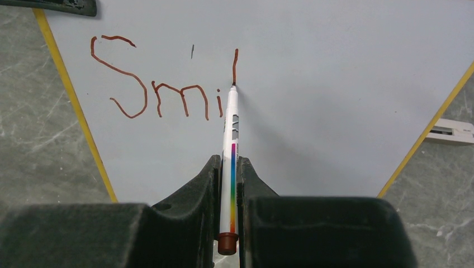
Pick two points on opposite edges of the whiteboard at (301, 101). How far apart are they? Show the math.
Real size: about 33.5 cm
Edge pixels: (79, 101), (442, 101)
Size in pixels = 442 - 79 = 363 px
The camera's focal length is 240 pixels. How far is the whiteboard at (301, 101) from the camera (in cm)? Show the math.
Distance = focal length * real size / size in pixels = 240 * 33.5 / 363 = 22.1 cm
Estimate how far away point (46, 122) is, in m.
0.347
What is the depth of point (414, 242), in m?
0.381
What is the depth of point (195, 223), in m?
0.064
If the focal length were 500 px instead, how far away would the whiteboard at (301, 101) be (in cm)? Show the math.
Distance = focal length * real size / size in pixels = 500 * 33.5 / 363 = 46.1 cm
